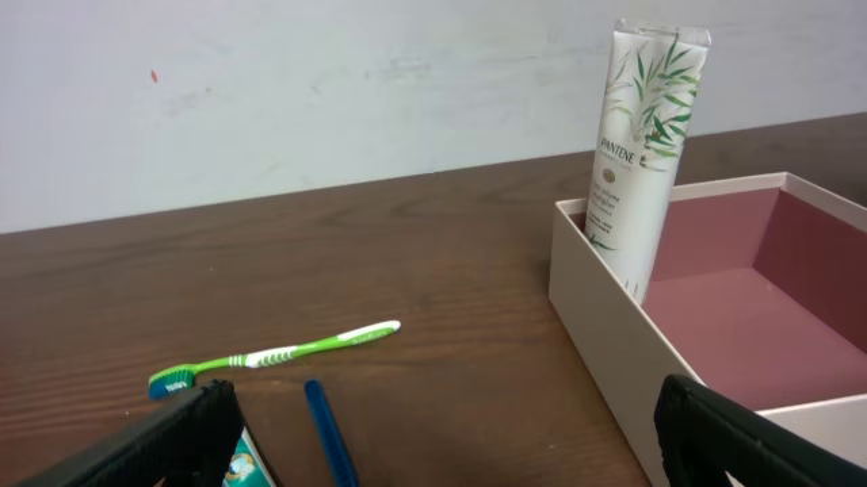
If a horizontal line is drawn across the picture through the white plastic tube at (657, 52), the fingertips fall below it.
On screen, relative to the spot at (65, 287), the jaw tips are lower.
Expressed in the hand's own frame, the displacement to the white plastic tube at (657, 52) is 4.5 inches to the right, 2.5 inches up and 7.1 inches forward.
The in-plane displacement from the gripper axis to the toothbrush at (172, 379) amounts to 7.5 inches to the left and 6.0 inches down.
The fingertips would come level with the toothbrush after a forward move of 6.6 inches.
